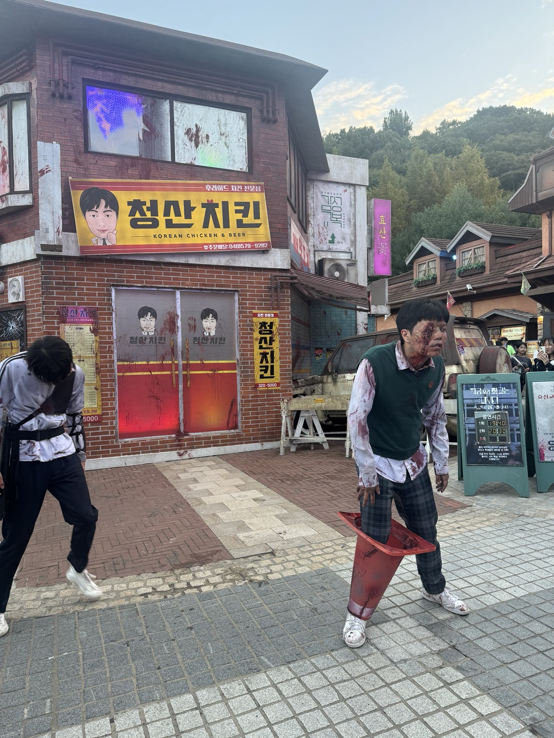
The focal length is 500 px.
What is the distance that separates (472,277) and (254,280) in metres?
16.3

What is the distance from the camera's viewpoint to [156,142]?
820 cm

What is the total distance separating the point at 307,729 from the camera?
222 cm

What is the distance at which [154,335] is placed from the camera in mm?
8062

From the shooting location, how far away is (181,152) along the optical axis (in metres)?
8.36

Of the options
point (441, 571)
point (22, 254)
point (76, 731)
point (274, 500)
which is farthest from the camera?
point (22, 254)

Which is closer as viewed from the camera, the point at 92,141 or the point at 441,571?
the point at 441,571

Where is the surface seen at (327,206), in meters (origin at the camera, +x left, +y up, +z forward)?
(-1.40, 4.52, 13.92)

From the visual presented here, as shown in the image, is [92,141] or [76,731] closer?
[76,731]

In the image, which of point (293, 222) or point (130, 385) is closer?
point (130, 385)

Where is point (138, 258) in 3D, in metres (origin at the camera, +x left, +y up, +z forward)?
(2.17, 1.75, 7.89)

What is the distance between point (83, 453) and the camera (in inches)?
142

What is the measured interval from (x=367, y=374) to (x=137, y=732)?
2023 mm

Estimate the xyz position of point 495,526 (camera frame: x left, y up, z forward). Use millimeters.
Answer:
(-2073, -1498, 4762)

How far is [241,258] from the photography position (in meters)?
8.60

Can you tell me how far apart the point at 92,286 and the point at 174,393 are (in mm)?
2086

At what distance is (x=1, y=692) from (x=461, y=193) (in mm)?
33984

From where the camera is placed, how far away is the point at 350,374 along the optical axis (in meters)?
9.23

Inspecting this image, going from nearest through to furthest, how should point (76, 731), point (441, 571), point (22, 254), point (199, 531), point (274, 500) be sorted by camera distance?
1. point (76, 731)
2. point (441, 571)
3. point (199, 531)
4. point (274, 500)
5. point (22, 254)

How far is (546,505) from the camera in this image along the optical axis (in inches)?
213

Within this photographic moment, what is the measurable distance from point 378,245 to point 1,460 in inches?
521

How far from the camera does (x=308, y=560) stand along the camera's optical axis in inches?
160

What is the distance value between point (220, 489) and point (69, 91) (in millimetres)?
6214
